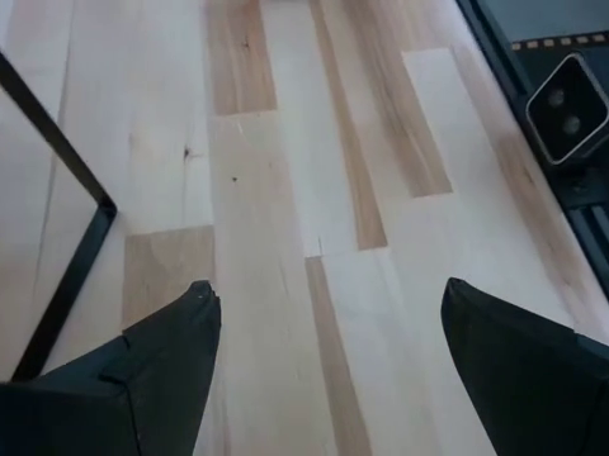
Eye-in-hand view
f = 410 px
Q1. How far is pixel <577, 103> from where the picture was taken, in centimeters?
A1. 20.2 cm

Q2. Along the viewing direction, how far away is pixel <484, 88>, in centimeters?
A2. 26.2 cm

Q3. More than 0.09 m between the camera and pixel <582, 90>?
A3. Yes

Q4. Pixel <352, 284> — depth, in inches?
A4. 7.9 in

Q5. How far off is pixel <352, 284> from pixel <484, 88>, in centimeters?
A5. 15.9 cm

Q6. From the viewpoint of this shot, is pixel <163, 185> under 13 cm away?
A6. No

